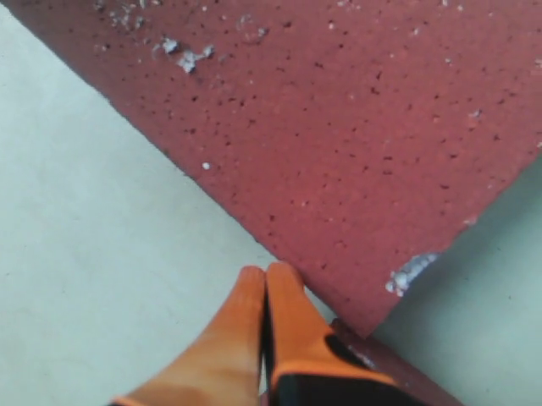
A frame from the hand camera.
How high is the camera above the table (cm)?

17.6 centimeters

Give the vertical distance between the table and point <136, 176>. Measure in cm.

0.0 centimeters

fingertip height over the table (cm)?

5.6 centimeters

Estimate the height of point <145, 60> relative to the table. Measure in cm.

5.6 centimeters

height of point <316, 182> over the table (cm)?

5.3 centimeters

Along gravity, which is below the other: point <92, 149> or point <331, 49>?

point <92, 149>

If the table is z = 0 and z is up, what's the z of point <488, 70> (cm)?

5.1 centimeters

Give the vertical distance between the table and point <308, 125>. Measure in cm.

5.3 centimeters

